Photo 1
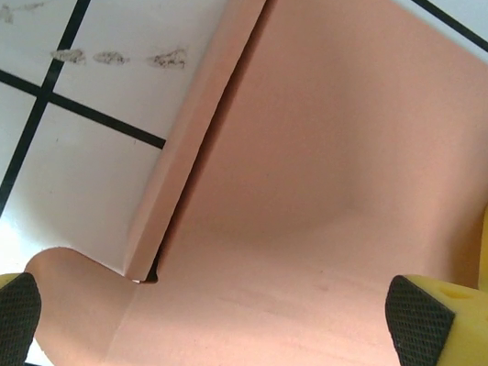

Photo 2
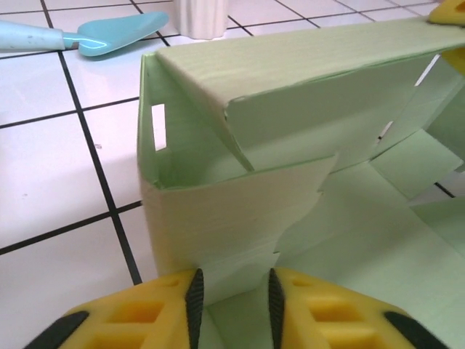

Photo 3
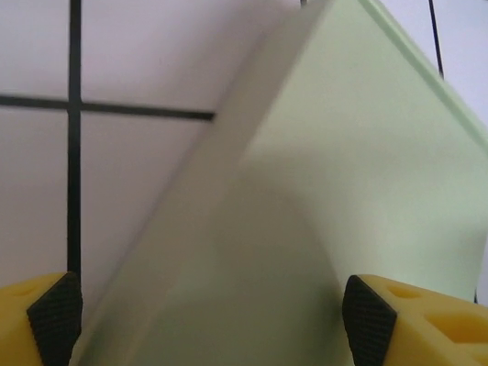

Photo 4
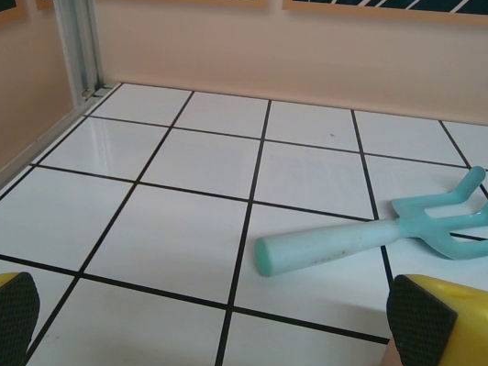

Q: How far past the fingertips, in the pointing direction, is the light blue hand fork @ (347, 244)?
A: 12.1 cm
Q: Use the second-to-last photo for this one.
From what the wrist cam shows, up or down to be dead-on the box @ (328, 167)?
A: up
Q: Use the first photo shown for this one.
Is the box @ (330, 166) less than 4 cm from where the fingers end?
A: no
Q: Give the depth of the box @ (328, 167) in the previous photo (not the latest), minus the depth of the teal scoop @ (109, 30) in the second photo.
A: -17.2 cm
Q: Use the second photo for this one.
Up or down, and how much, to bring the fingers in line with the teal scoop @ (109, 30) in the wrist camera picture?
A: 7.6 cm up
